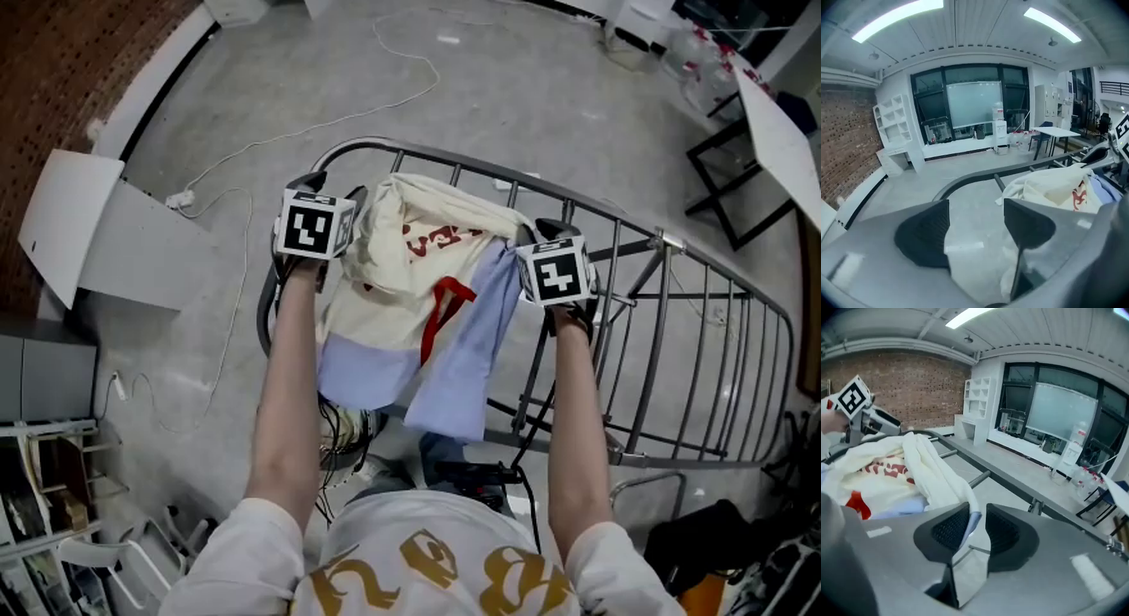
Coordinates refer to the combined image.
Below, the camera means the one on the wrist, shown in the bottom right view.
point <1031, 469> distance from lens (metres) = 1.80
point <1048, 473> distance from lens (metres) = 1.72
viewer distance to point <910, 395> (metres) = 1.63
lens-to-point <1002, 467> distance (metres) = 1.75
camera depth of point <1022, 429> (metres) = 2.28
